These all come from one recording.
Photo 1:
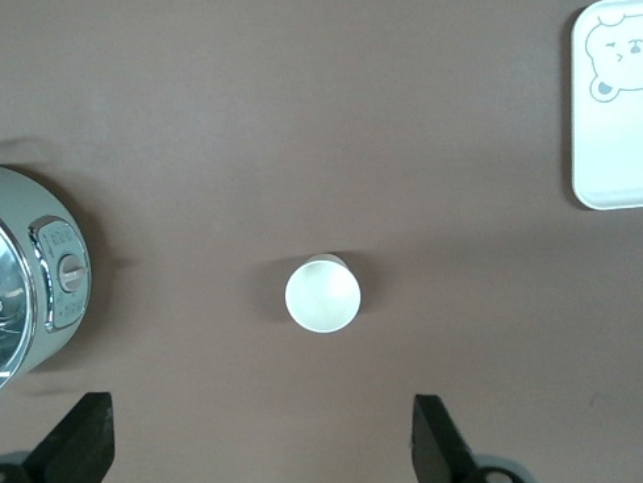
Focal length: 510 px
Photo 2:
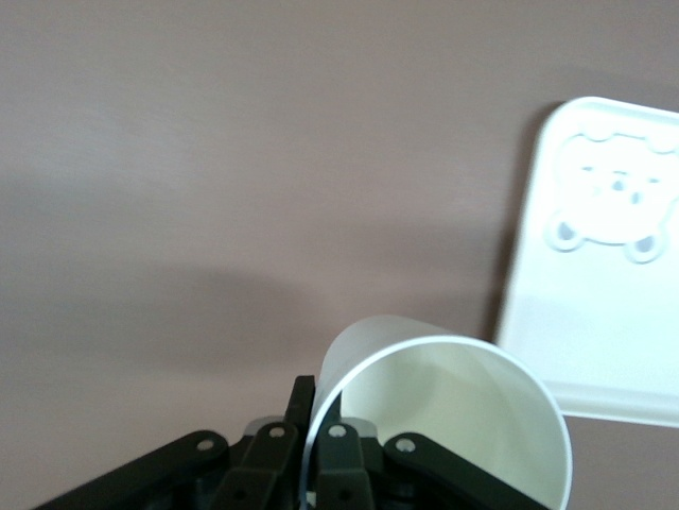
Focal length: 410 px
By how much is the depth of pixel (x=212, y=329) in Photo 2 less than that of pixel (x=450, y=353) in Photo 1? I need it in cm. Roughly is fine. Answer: 34 centimeters
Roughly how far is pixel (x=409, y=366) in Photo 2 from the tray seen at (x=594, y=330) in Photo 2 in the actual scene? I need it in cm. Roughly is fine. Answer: approx. 19 centimeters
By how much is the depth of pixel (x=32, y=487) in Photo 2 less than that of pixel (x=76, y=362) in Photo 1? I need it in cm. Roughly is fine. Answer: 35 centimeters
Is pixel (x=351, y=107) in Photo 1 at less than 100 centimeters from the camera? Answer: yes
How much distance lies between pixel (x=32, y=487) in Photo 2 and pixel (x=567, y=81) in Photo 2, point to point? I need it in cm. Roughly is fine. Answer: approx. 47 centimeters
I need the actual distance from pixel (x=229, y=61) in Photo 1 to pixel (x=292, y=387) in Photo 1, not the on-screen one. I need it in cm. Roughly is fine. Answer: approx. 40 centimeters
